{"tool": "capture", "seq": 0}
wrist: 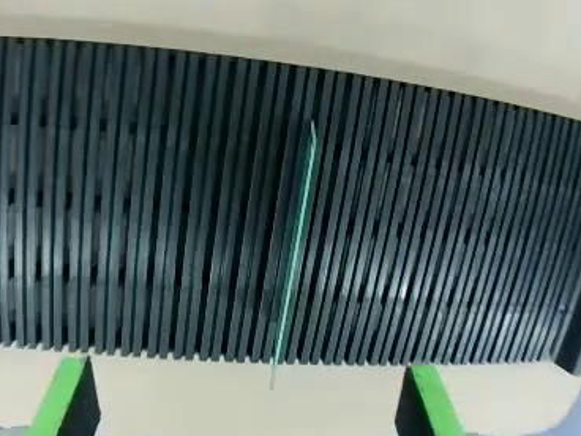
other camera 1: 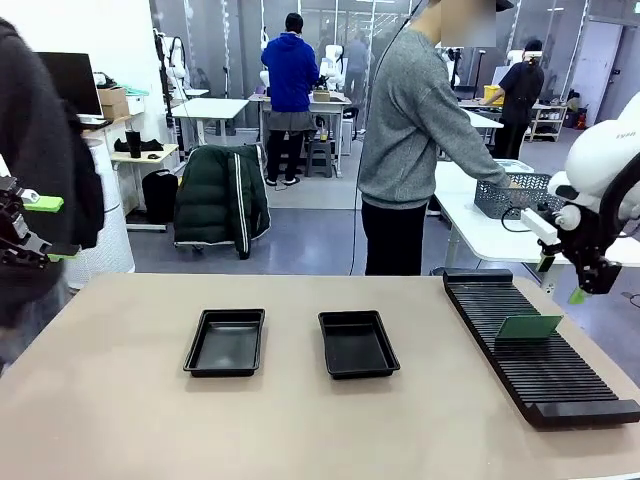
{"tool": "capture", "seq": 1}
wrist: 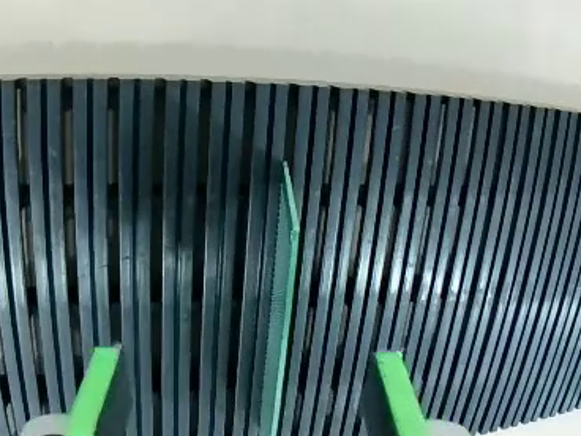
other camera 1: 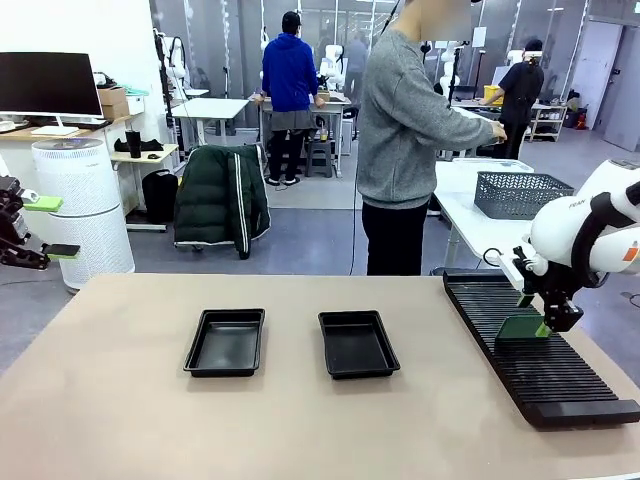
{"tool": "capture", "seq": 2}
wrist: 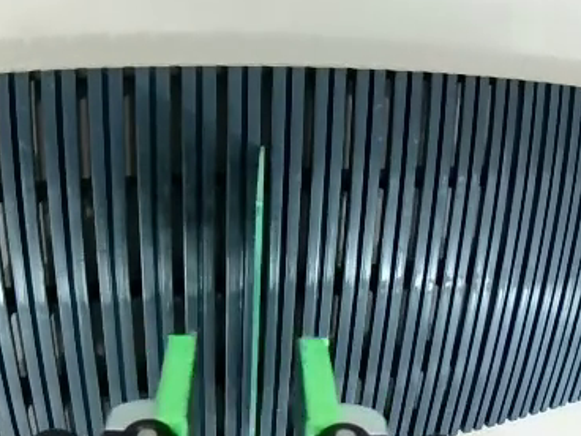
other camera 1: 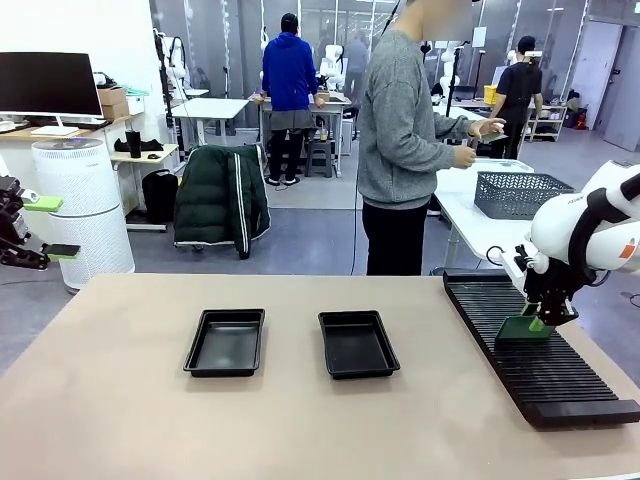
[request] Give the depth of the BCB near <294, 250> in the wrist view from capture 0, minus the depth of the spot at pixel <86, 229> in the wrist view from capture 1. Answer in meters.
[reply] 0.125 metres
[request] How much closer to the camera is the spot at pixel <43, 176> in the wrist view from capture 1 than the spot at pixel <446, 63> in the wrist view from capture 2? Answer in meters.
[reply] 0.050 metres
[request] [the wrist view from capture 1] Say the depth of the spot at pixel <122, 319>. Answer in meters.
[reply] 0.211 metres
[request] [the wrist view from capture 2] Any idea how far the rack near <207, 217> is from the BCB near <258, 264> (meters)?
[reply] 0.025 metres
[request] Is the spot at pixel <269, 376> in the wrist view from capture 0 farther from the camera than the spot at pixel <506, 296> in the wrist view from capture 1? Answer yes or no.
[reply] yes
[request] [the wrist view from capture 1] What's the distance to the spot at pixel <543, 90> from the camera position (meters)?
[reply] 0.260 metres
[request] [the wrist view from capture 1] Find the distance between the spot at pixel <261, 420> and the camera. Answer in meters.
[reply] 0.243 metres
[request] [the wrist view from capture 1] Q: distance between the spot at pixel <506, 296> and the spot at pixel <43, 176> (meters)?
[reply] 0.213 metres
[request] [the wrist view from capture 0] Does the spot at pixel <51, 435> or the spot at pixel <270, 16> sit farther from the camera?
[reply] the spot at pixel <270, 16>
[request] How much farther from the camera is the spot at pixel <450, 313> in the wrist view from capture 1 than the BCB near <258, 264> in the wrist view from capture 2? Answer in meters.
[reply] 0.052 metres
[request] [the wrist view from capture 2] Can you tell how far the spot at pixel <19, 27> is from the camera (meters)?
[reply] 0.183 metres
